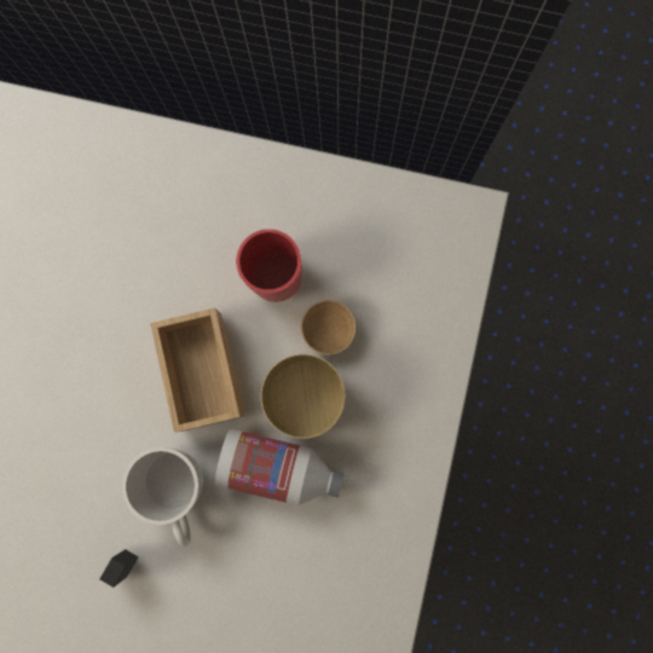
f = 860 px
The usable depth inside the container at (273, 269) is 4.1 inches.
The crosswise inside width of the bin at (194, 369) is 2.5 inches.
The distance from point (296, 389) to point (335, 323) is 3.7 inches.
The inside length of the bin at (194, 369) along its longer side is 4.6 inches.
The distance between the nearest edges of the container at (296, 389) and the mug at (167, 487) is 3.9 inches.
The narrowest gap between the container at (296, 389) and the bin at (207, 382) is 1.2 inches.
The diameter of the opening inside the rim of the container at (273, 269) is 2.6 inches.
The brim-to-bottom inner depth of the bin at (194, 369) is 2.0 inches.
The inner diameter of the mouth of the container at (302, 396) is 3.7 inches.
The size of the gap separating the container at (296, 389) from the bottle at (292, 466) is 0.4 inches.
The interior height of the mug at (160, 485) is 3.0 inches.
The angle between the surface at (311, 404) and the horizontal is 0 deg.
